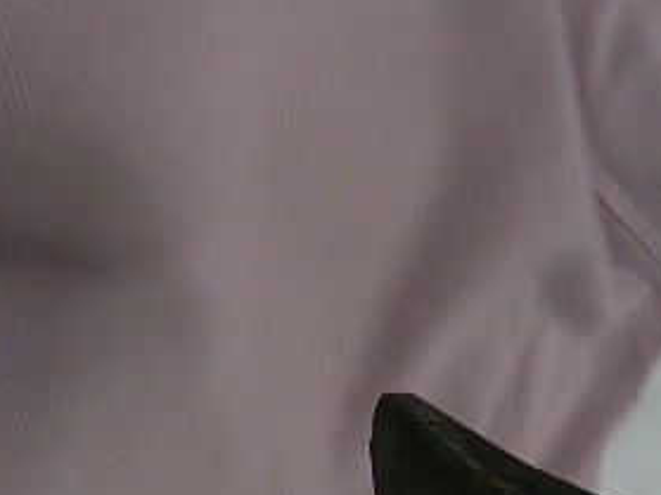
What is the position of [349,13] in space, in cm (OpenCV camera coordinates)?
(0.3, -4.9, 20.5)

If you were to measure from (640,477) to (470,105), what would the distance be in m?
0.244

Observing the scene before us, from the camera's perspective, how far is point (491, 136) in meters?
0.247

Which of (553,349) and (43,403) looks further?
(553,349)

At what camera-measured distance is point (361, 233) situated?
0.232 meters

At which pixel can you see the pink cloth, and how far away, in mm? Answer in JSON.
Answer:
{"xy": [117, 86], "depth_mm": 162}

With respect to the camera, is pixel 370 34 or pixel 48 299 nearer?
pixel 48 299

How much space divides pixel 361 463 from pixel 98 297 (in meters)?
0.110

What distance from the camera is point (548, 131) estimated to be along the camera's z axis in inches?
10.03

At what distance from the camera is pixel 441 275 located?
25.3 cm

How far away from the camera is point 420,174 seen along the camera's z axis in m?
0.238

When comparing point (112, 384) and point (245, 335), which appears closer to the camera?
point (112, 384)

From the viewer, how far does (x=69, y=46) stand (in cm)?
15.4

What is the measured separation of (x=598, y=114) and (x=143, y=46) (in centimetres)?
15.1

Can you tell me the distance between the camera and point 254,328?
0.214 metres

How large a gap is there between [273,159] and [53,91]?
61mm

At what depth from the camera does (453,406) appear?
27.8 cm

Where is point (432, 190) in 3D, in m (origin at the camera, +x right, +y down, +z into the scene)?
(0.024, -0.014, 0.243)
